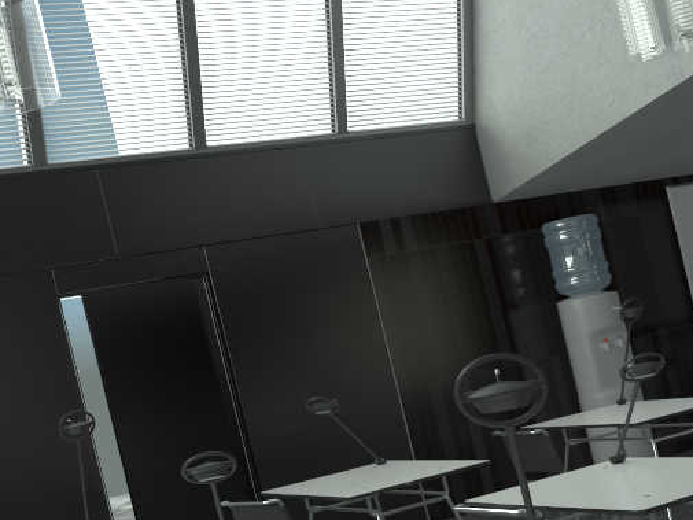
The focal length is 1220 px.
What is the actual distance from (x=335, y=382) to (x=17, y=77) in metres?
4.01

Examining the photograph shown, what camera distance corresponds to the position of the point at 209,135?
745 cm

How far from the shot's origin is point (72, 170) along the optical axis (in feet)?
23.0

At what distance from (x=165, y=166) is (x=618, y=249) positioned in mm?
3403

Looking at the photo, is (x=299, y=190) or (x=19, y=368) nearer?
(x=19, y=368)

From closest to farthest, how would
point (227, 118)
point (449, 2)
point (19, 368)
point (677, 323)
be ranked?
point (19, 368) < point (227, 118) < point (449, 2) < point (677, 323)

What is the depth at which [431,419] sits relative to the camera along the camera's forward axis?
7.83m

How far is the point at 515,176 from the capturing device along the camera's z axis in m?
8.09

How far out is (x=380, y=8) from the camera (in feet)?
26.1

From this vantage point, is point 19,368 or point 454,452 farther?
point 454,452

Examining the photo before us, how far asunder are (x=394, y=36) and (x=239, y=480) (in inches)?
119

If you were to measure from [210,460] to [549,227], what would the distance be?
2778 millimetres

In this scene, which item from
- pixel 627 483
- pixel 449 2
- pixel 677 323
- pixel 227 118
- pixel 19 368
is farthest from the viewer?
pixel 677 323

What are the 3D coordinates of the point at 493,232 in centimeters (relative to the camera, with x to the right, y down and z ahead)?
(99, -18, 830)

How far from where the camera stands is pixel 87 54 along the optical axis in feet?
23.0

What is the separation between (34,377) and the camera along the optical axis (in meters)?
6.72

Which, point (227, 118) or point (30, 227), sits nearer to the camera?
point (30, 227)

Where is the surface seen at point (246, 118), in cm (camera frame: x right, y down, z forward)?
(-62, -87, 759)

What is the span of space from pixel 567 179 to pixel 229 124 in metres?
2.33

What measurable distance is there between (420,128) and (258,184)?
1.28 meters

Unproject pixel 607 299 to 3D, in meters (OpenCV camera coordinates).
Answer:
(1.72, 0.26, 8.04)

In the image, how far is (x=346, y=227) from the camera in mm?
7802

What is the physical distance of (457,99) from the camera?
8.36m
